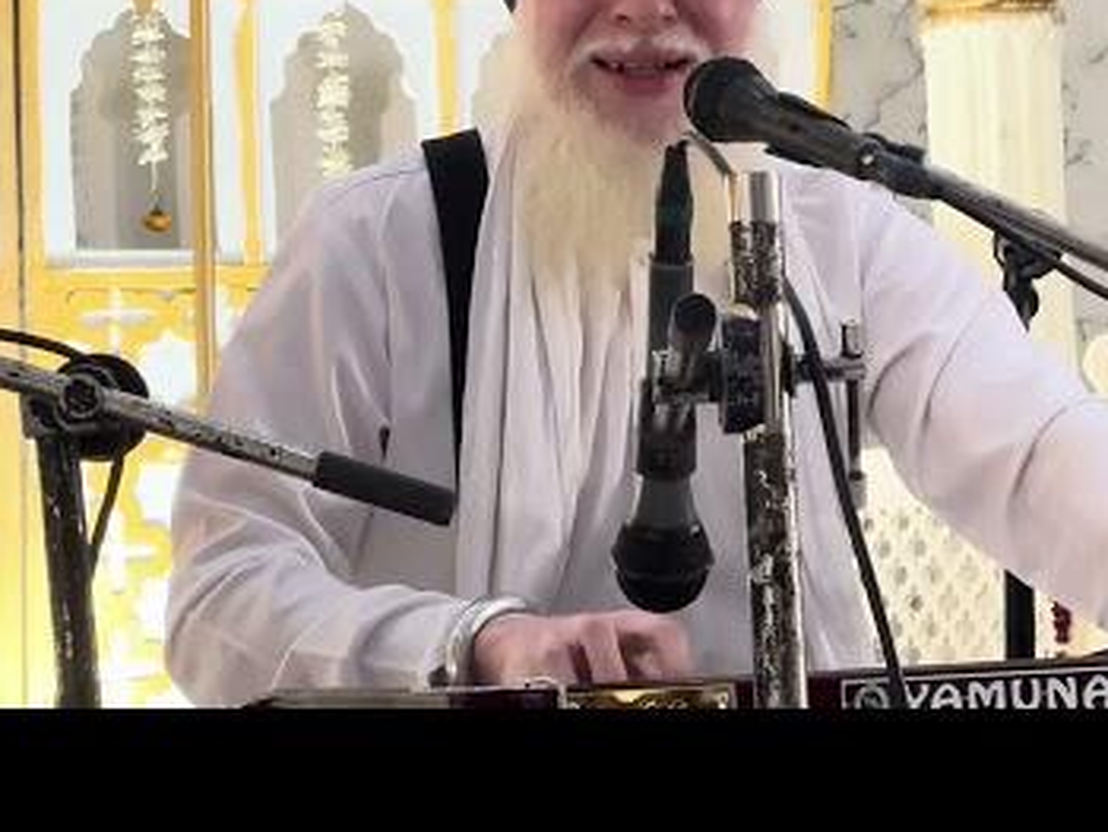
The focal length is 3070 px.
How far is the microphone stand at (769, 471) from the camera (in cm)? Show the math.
Opposite edges: (756, 170), (783, 707)
True size across the line of sight: about 37.3 cm
Size in pixels = sqrt((783 - 756)^2 + (707 - 170)^2) = 538 px
Distance from the camera = focal length * true size / size in pixels = 3070 * 37.3 / 538 = 212.8 cm
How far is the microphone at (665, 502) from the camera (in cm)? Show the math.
Opposite edges: (667, 147), (665, 613)
True size across the line of sight: about 34.2 cm
Size in pixels = sqrt((667 - 665)^2 + (613 - 147)^2) = 466 px
Distance from the camera = focal length * true size / size in pixels = 3070 * 34.2 / 466 = 225.3 cm
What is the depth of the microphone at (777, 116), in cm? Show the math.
Opposite edges: (683, 95), (878, 142)
True size across the line of sight: about 14.5 cm
Size in pixels = sqrt((878 - 683)^2 + (142 - 95)^2) = 201 px
Distance from the camera = focal length * true size / size in pixels = 3070 * 14.5 / 201 = 221.5 cm
